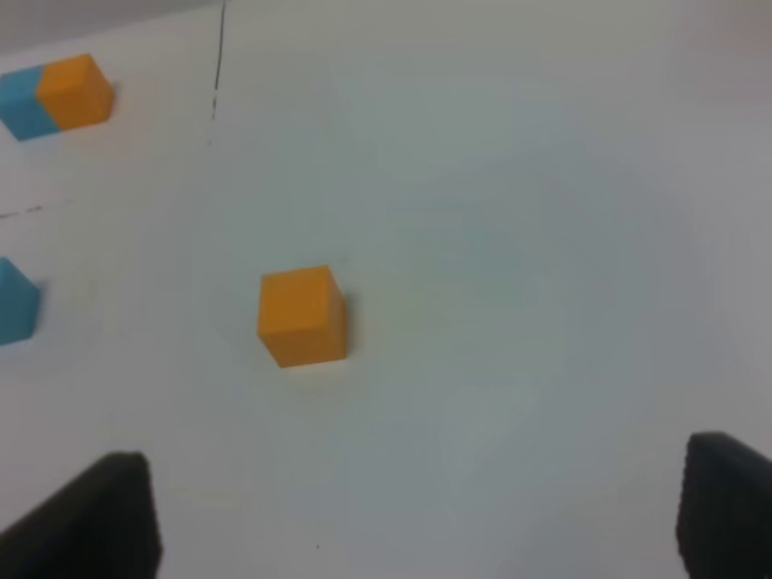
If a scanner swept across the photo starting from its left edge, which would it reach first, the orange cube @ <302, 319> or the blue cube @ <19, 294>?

the blue cube

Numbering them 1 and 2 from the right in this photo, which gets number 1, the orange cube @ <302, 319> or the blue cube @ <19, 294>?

the orange cube

